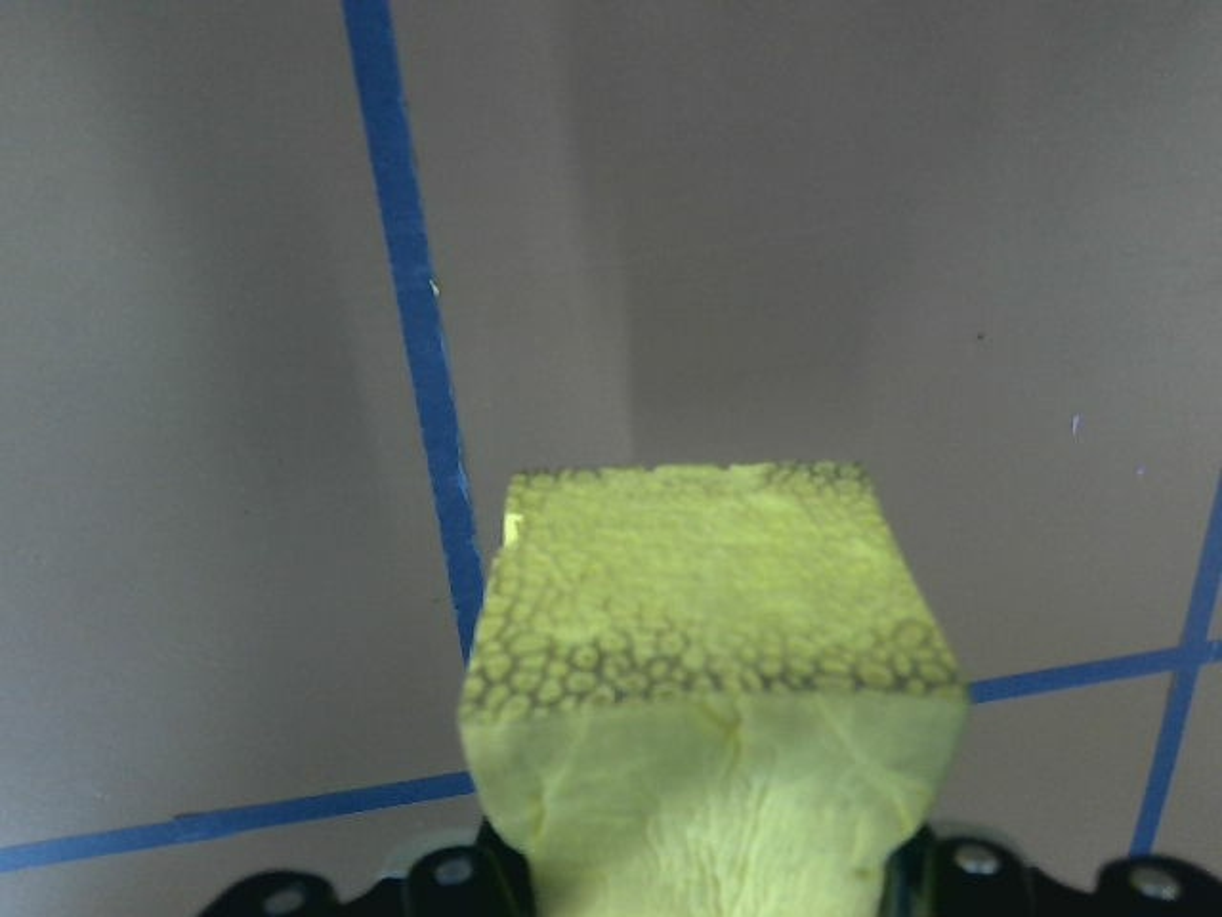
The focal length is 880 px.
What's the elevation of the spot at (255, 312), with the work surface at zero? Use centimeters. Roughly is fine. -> about 0 centimetres
